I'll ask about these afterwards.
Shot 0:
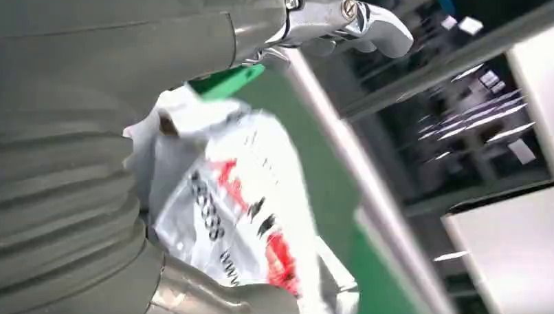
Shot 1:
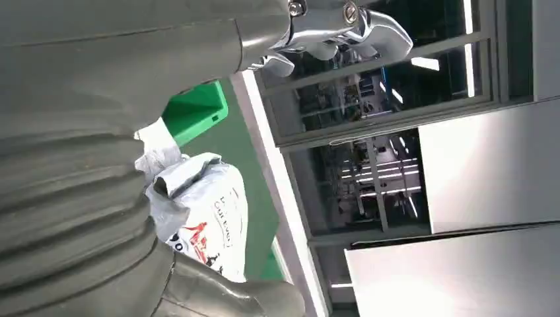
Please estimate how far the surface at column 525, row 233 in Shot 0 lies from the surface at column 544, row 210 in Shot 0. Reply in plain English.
The actual distance between the surface at column 525, row 233 in Shot 0 and the surface at column 544, row 210 in Shot 0 is close to 0.7 ft.
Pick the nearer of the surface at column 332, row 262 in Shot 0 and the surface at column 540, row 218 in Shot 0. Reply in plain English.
Out of the surface at column 332, row 262 in Shot 0 and the surface at column 540, row 218 in Shot 0, closest to the camera is the surface at column 332, row 262 in Shot 0.
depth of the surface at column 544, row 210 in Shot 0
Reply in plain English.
The distance from the camera to the surface at column 544, row 210 in Shot 0 is 6.6 ft.
